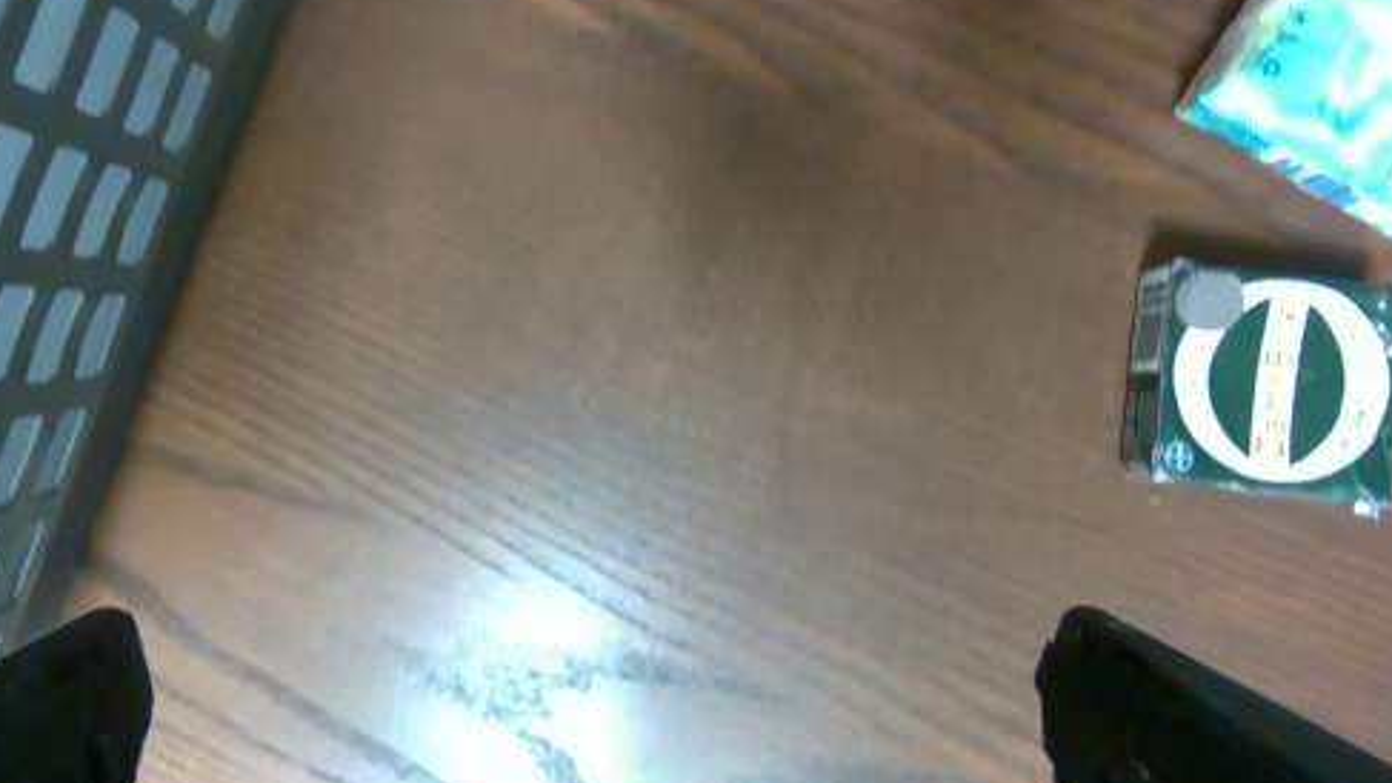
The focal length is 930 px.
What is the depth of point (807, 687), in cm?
29.2
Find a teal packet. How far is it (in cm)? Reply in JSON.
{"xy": [1341, 87], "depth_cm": 25.5}
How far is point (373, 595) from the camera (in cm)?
31.0
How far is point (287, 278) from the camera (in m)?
0.320
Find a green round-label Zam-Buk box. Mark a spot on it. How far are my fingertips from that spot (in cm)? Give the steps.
Where the fingertips would meet: at (573, 665), depth ~ 9.5 cm
Green round-label Zam-Buk box: at (1267, 350), depth ~ 25.7 cm
Ahead = object depth - fingertip depth = 25.7 - 9.5 = 16.2 cm
Right of the fingertips ~ 19.2 cm
Down from the fingertips ~ -3.0 cm
Total distance = sqrt(ahead**2 + right**2 + down**2) = sqrt(16.2**2 + 19.2**2 + (-3.0)**2) = 25.3 cm
